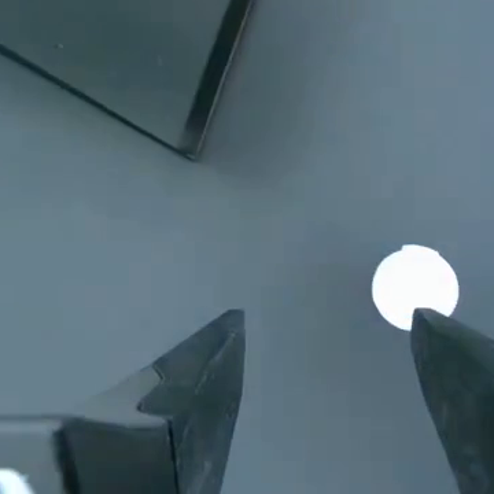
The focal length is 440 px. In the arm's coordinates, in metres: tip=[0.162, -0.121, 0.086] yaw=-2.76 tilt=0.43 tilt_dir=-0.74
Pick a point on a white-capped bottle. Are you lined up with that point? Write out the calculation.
White-capped bottle: at (416, 286)
Going straight down, the gripper lands at: (350, 294)
Offset right in the picture ≈ 0.025 m
Offset up in the picture ≈ 0.007 m
Picture right, in the arm's axes = (cos(yaw), sin(yaw)) = (cos(-2.76), sin(-2.76)) = (-0.928, -0.372)
Picture up, in the arm's axes = (-sin(yaw), cos(yaw)) = (0.372, -0.928)
Move = offset right × picture right + offset up × picture up = 0.025 × (-0.928, -0.372) + 0.007 × (0.372, -0.928) = (-0.021, -0.016) m
New position = tip + move = (0.162, -0.121) + (-0.021, -0.016) = (0.141, -0.137) m
Length of the move = √((-0.021)² + (-0.016)²) = 0.026 m
Lined up (within 0.02 m)? 0.026 ≥ 0.02, so no
